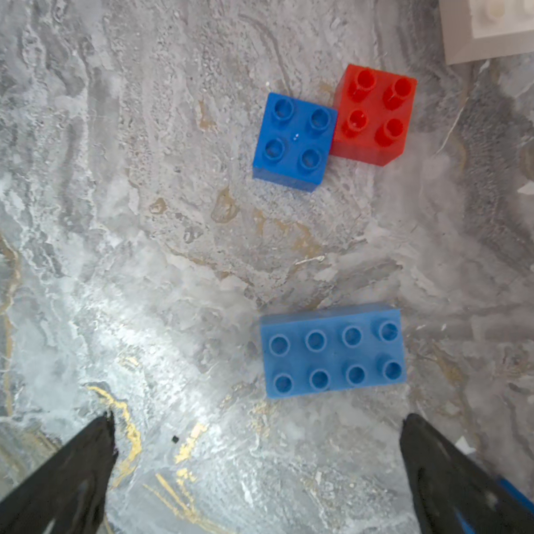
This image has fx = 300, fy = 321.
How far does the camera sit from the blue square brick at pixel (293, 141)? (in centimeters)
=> 13.2 cm from the camera.
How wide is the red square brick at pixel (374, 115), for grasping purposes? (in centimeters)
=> 3.3 cm wide.
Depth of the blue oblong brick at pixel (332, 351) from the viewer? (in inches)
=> Looks like 5.2 in.
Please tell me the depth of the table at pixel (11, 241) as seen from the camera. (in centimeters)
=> 15.0 cm or so.
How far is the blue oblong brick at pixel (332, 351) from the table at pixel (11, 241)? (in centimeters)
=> They're about 16.5 cm apart.
